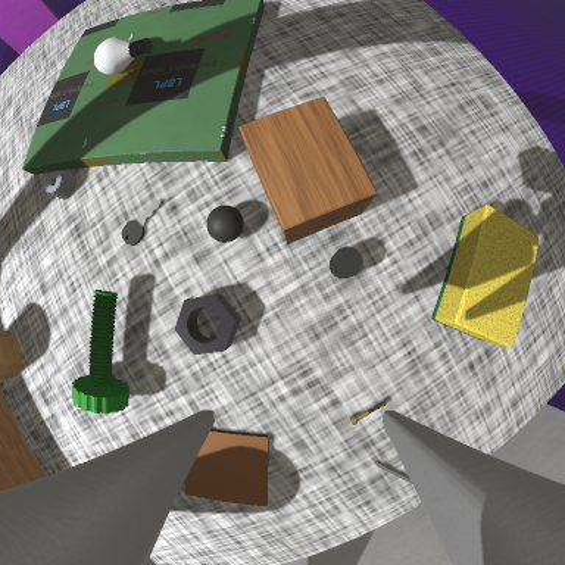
Needed: the hand-frame displacement taking the fingertips to the cap seen at (346, 262). -> Right 31 mm, up 64 mm, forward 89 mm.
Should the TCP slide left or right to align with pixel (486, 358)? -> Right.
Which side would I find the bolt seen at (367, 412) on relative to my fingers, left or right? -> Right.
Could you work out how far sideways the hand has to go to line up with the ball seen at (225, 224)? -> Left 48 mm.
